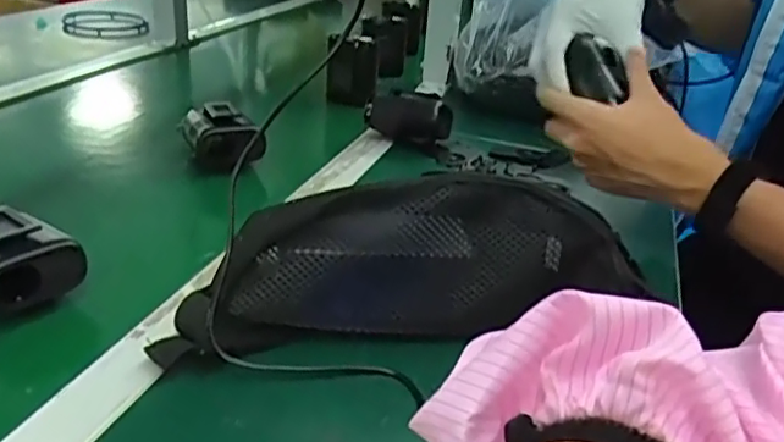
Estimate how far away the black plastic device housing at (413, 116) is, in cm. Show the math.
Opposite edges: (364, 114), (453, 120)
Physical size: about 9.5 cm
Size in pixels = sqrt((453 - 364)^2 + (120 - 114)^2) = 89 px
Focal length: about 710 px
Depth = focal length * physical size / size in pixels = 710 * 9.5 / 89 = 75.8 cm
